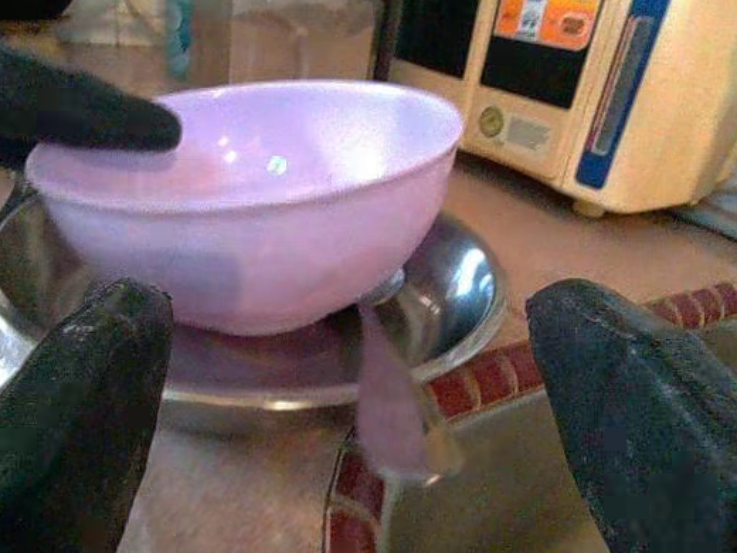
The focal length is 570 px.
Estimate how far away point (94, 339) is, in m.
0.072
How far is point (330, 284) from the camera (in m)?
0.163
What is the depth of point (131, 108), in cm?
20.1
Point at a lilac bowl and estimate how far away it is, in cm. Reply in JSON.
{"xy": [241, 255], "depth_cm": 14.5}
